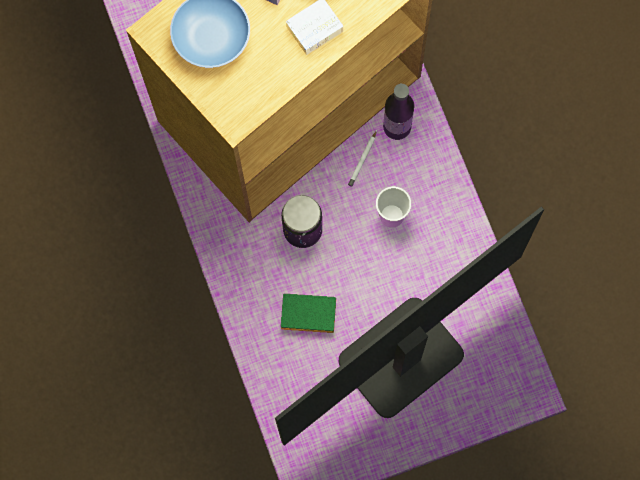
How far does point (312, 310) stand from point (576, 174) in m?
1.225

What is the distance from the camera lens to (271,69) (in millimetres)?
2899

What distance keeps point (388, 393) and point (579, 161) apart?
1246 millimetres

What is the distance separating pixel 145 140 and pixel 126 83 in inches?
6.67

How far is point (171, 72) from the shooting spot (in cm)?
289.9

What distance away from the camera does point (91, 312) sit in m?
4.193

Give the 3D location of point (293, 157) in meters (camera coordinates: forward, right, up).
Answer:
(3.407, -0.056, 0.174)

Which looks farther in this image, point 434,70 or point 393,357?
point 434,70

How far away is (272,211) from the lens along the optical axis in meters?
3.389

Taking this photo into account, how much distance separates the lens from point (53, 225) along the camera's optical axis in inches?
167.31

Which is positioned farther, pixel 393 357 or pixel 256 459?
pixel 256 459

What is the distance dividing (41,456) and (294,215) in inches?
48.66

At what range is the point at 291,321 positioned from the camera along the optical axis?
10.842 ft

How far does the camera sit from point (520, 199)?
425.4cm

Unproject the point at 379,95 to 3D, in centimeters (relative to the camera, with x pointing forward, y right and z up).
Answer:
(343.8, 12.7, 30.7)

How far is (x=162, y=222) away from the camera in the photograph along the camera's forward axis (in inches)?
167.27

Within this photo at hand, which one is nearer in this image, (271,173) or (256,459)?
(271,173)
